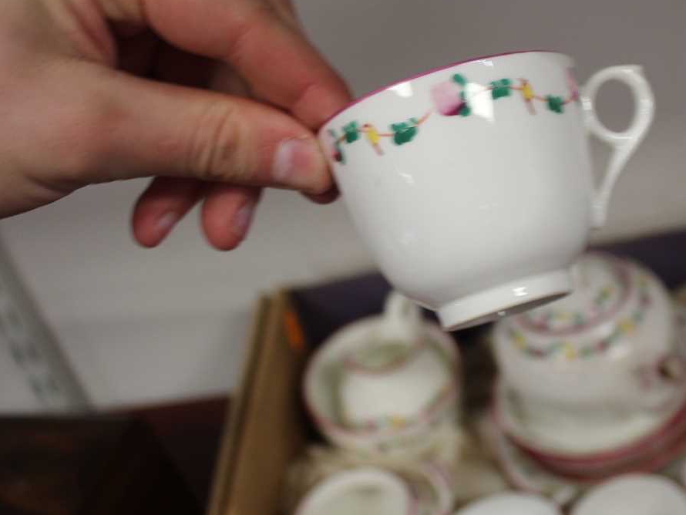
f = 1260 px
I'd like to know the width of the small porcelain cup at (481, 179).
(A) 0.087 m
(B) 0.167 m
(A)
Give me a length estimate for the teacup foot at (505, 300).
(A) 0.104 m
(B) 0.048 m
(C) 0.071 m
(D) 0.033 m
(B)
how far away is the teacup foot at (505, 300) from the camera in this shot
(A) 0.441 m
(B) 1.051 m
(C) 0.681 m
(A)
